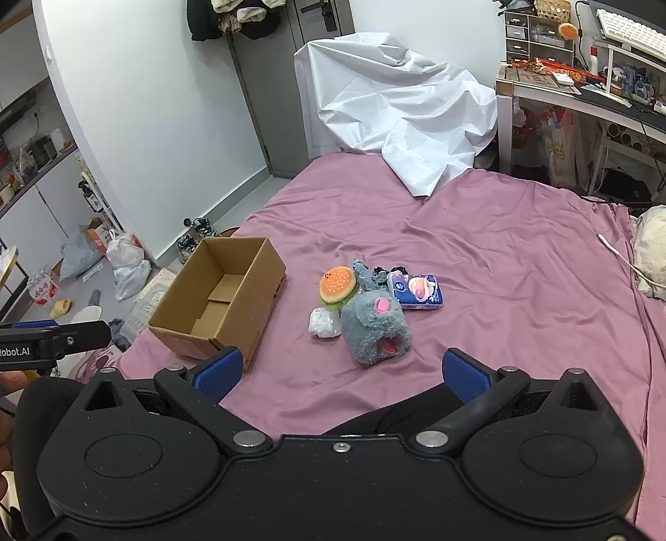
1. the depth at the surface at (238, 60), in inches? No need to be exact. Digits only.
52
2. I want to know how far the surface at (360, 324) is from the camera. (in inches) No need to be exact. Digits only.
14
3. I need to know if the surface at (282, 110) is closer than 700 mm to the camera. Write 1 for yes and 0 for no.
0
